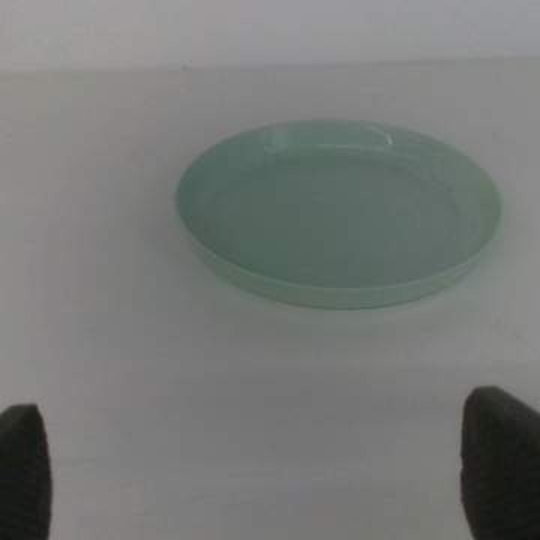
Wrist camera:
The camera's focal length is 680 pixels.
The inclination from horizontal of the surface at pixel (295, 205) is 0°.
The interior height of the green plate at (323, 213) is 1.6 centimetres.
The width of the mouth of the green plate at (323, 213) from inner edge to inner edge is 18.2 centimetres.
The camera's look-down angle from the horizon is 37°.
